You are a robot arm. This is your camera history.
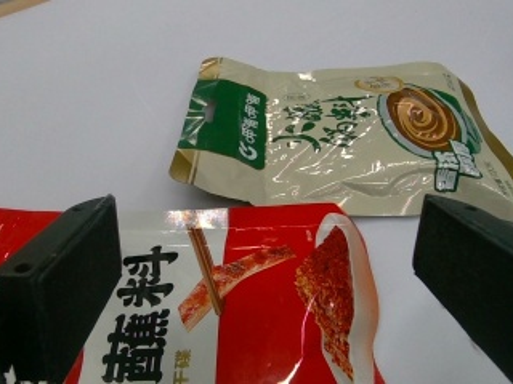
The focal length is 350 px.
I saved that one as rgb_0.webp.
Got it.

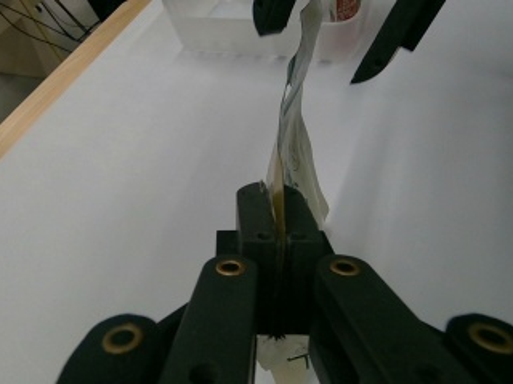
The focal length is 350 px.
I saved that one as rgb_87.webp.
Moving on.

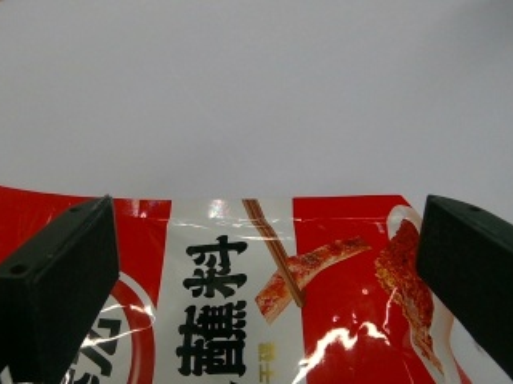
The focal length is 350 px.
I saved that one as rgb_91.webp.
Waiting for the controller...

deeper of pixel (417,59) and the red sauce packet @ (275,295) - pixel (417,59)
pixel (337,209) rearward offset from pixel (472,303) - 80 mm
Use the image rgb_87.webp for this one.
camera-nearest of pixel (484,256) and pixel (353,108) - pixel (484,256)
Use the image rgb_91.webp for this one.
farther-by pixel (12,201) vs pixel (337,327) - 29 mm
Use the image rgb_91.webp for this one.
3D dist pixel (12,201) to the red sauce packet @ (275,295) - 128 mm
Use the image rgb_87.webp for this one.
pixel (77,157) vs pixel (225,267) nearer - pixel (225,267)
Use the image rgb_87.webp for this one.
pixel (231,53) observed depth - 412 mm
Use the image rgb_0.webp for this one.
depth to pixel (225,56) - 269 mm
